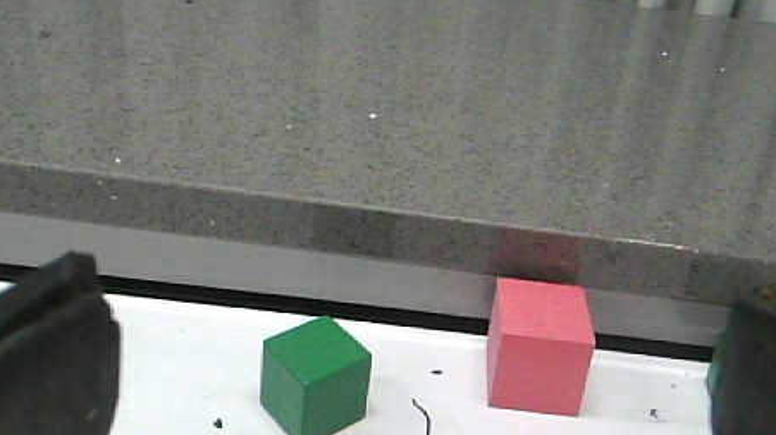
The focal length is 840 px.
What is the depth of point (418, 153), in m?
0.655
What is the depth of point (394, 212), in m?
0.574
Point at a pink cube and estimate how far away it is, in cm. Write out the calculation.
Pixel: (542, 329)
Endpoints: (533, 409), (548, 285)
Size in the image = √((548 − 533)² + (409 − 285)²) = 125 px
True size ≈ 8.0 cm
Distance from the camera = focal length × true size / size in the image = 840 × 8.0 / 125 = 53.8 cm
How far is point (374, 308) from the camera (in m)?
0.615
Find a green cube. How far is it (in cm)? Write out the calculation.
Pixel: (317, 368)
Endpoints: (264, 405), (366, 352)
Size in the image = √((366 − 264)² + (405 − 352)²) = 115 px
True size ≈ 7.2 cm
Distance from the camera = focal length × true size / size in the image = 840 × 7.2 / 115 = 52.6 cm
